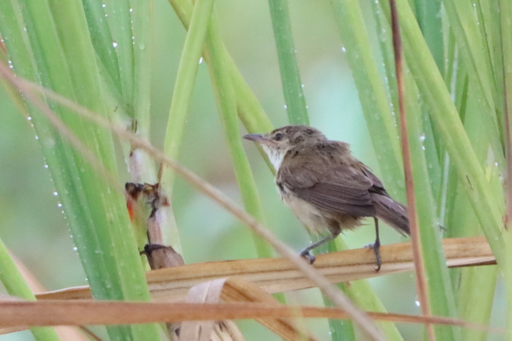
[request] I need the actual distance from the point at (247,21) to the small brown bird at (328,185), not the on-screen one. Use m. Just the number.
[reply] 0.185
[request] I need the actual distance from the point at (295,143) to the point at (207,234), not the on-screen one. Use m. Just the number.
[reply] 0.132
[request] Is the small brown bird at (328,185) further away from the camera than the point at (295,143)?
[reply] no
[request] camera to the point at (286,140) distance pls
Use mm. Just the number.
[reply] 712
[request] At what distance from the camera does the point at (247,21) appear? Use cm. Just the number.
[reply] 71.4
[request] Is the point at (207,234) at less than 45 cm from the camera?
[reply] no
